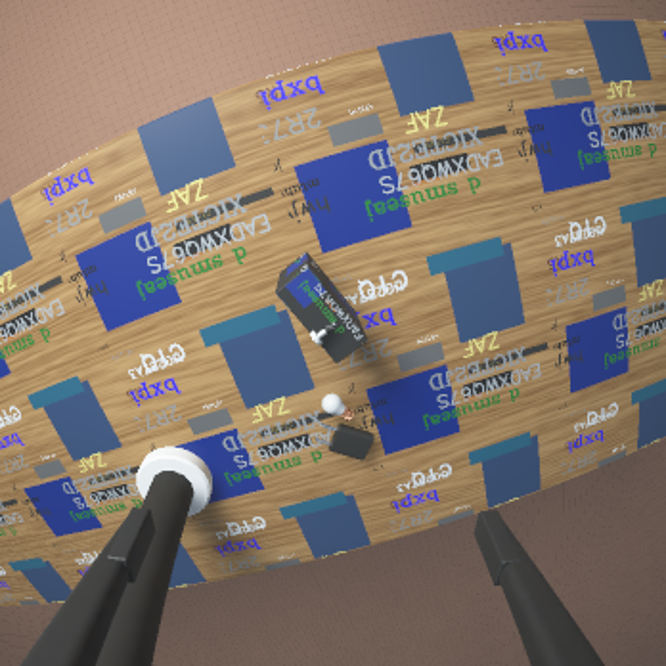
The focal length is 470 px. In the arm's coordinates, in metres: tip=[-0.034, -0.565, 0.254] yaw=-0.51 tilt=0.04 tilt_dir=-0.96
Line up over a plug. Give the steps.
Plug: at (349, 441)
Where the gripper would land: (306, 316)
Error right in the image ≈ 0.046 m
Error up in the image ≈ -0.161 m
Image right, in the arm's axes = (cos(yaw), sin(yaw)) = (cos(-0.51), sin(-0.51)) = (0.873, -0.488)
Image up, in the arm's axes = (-sin(yaw), cos(yaw)) = (0.488, 0.873)
Move = error right × image right + error up × image up = 0.046 × (0.873, -0.488) + (-0.161) × (0.488, 0.873) = (-0.038, -0.163) m
New position = tip + move = (-0.034, -0.565) + (-0.038, -0.163) = (-0.072, -0.728) m
Distance to move = √((-0.038)² + (-0.163)²) = 0.167 m
Lined up before moving (within 0.02 m)? 0.167 ≥ 0.02, so no
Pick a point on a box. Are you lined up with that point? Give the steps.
Box: at (320, 307)
Where the gripper would land: (306, 316)
Error right in the image ≈ 0.012 m
Error up in the image ≈ 0.008 m
Image right, in the arm's axes = (cos(yaw), sin(yaw)) = (cos(-0.51), sin(-0.51)) = (0.873, -0.488)
Image up, in the arm's axes = (-sin(yaw), cos(yaw)) = (0.488, 0.873)
Move = error right × image right + error up × image up = 0.012 × (0.873, -0.488) + 0.008 × (0.488, 0.873) = (0.014, 0.001) m
New position = tip + move = (-0.034, -0.565) + (0.014, 0.001) = (-0.020, -0.564) m
Distance to move = √(0.014² + 0.001²) = 0.014 m
Lined up (within 0.02 m)? 0.014 < 0.02, so yes
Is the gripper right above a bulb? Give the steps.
Bulb: at (335, 406)
Where the gripper would land: (306, 316)
Error right in the image ≈ 0.031 m
Error up in the image ≈ -0.115 m
Image right, in the arm's axes = (cos(yaw), sin(yaw)) = (cos(-0.51), sin(-0.51)) = (0.873, -0.488)
Image up, in the arm's axes = (-sin(yaw), cos(yaw)) = (0.488, 0.873)
Move = error right × image right + error up × image up = 0.031 × (0.873, -0.488) + (-0.115) × (0.488, 0.873) = (-0.029, -0.116) m
New position = tip + move = (-0.034, -0.565) + (-0.029, -0.116) = (-0.063, -0.681) m
Distance to move = √((-0.029)² + (-0.116)²) = 0.120 m
Lined up (within 0.02 m)? 0.120 ≥ 0.02, so no
